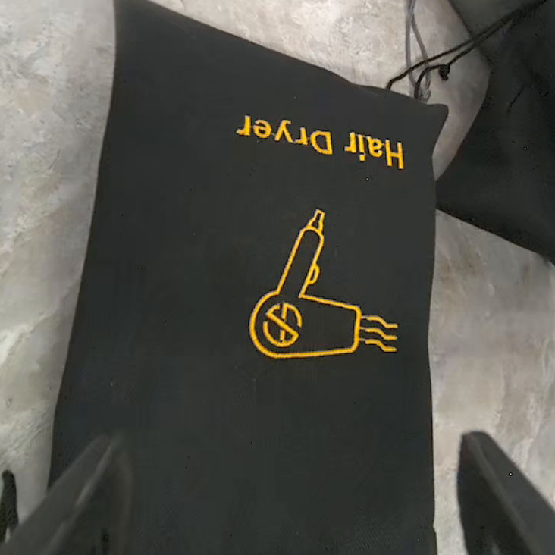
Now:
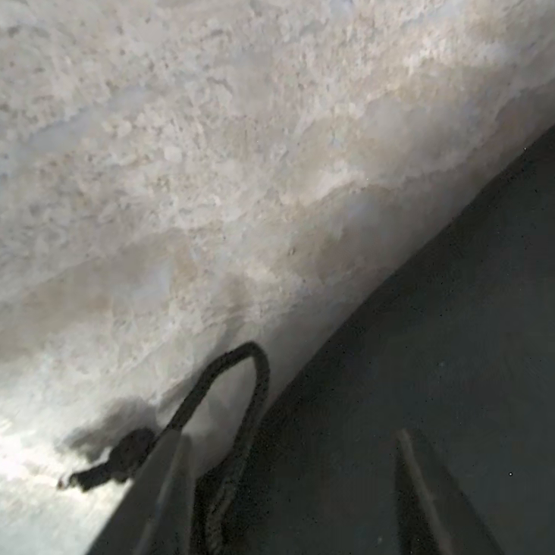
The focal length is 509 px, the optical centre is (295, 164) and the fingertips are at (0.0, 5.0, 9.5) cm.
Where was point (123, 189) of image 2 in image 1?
out of view
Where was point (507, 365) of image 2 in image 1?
[157, 348]
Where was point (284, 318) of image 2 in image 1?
[36, 437]
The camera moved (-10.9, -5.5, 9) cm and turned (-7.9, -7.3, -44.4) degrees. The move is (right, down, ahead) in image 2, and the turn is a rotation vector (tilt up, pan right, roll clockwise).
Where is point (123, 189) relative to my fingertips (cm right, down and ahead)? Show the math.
In image 1: out of view, so can't triangulate
Estimated depth ~ 11.1 cm
Right of the camera = (x - centre x) * depth / focal length = (123 - 295) * 11.1 / 509 = -3.8 cm
Down from the camera = (y - centre y) * depth / focal length = (189 - 164) * 11.1 / 509 = 0.5 cm
Offset = (right, down, depth) - fingertips = (-3.8, 0.5, 11.1) - (0.0, 5.0, 9.5) = (-3.8, -4.5, 1.6) cm
Would the fingertips close on that exact spot? no
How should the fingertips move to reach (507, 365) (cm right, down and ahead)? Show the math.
In image 1: (157, 348)
Lens distortion: small
Without the rotation = (157, 348) rotated by (7.9, 7.3, 44.4) degrees = (163, 158)
Disparity in x = 163 - 507 = -344 px
Pixels from centre = 163 - 295 = -132 px
Depth = (focal length * move right - pixels from centre * move ahead) / disparity = (509 * (-10.9) - (-132) * 9) / (-344) = (-5548.1 - (-1188)) / (-344) = -4360.1 / (-344) = 12.7 cm
Right of the camera ~ 5.3 cm
Down from the camera ~ 4.7 cm
Offset = (right, down, depth) - fingertips = (5.3, 4.7, 12.7) - (0.0, 5.0, 9.5) = (5.3, -0.3, 3.2) cm
Would the fingertips close on that exact spot? no
